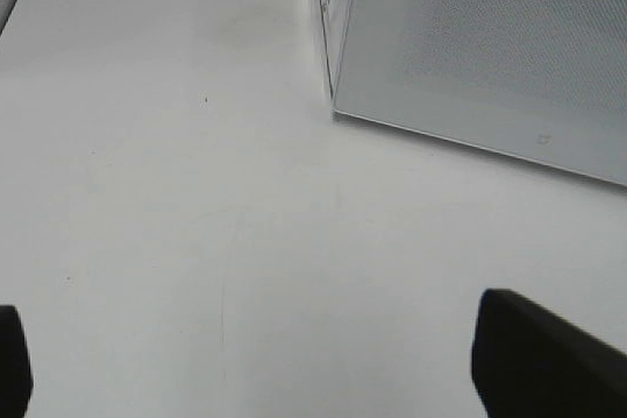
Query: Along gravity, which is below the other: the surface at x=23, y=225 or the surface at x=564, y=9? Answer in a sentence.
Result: Of the surface at x=23, y=225 and the surface at x=564, y=9, the surface at x=23, y=225 is lower.
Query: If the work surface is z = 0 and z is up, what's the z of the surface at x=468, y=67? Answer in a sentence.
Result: Measured up from the work surface, the surface at x=468, y=67 is at 8.7 centimetres.
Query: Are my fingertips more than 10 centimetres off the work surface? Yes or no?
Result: yes
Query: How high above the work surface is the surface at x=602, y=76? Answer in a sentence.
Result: The surface at x=602, y=76 is 10.8 centimetres above the work surface.
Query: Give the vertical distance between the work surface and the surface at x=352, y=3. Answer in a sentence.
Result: The surface at x=352, y=3 is 13.0 centimetres above the work surface.
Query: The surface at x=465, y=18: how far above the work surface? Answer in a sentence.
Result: The surface at x=465, y=18 is 12.6 centimetres above the work surface.
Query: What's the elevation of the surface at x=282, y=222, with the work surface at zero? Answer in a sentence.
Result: Measured up from the work surface, the surface at x=282, y=222 is at 0.0 centimetres.
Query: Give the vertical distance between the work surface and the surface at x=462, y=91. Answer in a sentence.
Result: Measured up from the work surface, the surface at x=462, y=91 is at 6.6 centimetres.
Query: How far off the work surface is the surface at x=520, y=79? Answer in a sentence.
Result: The surface at x=520, y=79 is 8.9 centimetres above the work surface.
